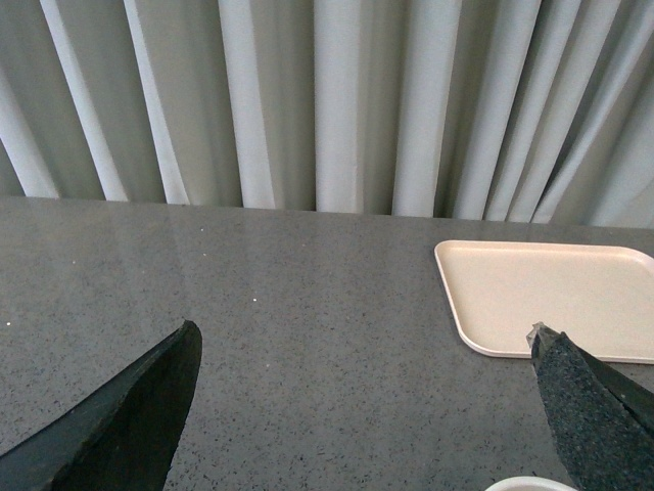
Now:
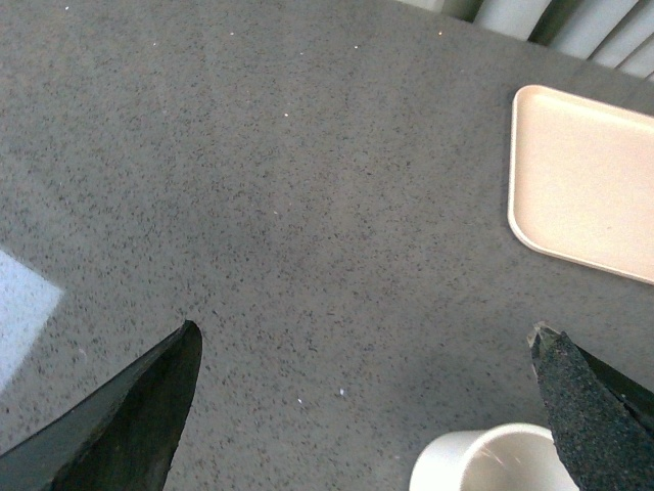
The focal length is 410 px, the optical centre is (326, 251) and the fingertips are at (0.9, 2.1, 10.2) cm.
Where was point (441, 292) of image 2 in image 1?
[422, 410]
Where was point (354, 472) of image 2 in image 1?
out of view
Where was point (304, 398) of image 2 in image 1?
out of view
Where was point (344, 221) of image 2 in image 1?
[318, 369]
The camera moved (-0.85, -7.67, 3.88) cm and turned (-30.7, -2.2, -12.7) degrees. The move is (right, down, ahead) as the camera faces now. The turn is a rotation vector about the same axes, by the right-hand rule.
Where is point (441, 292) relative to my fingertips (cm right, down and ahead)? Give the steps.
Match in image 1: (422, 410)
Lens distortion: small
Corrected for the turn = (422, 410) rotated by (30.7, 2.2, 12.7) degrees = (421, 202)
Parallax in y = 202 - 292 = -90 px
Pixels from centre = 202 - 251 = -49 px
Depth = (focal length · move down - pixels from centre · move ahead) / parallax = (410 · (-7.67) - (-49) · 3.88) / (-90) = (-3144.7 - (-190.12)) / (-90) = -2954.58 / (-90) = 32.8 cm
Right of the camera = (x - centre x) · depth / focal length = (441 - 326) · 32.8 / 410 = 9.2 cm
Down from the camera = (y - centre y) · depth / focal length = (292 - 251) · 32.8 / 410 = 3.3 cm
Offset = (right, down, depth) - fingertips = (9.2, 3.3, 32.8) - (0.9, 2.1, 10.2) = (8.3, 1.2, 22.6) cm
Would closing now pinch that exact spot? no
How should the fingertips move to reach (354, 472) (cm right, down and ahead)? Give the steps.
Match in image 1: out of view, so can't triangulate
Estimated depth ≈ 27.6 cm
Right of the camera = (x - centre x) · depth / focal length = (354 - 326) · 27.6 / 410 = 1.9 cm
Down from the camera = (y - centre y) · depth / focal length = (472 - 251) · 27.6 / 410 = 14.9 cm
Offset = (right, down, depth) - fingertips = (1.9, 14.9, 27.6) - (0.9, 2.1, 10.2) = (1.0, 12.8, 17.4) cm
Would closing now pinch that exact spot? no
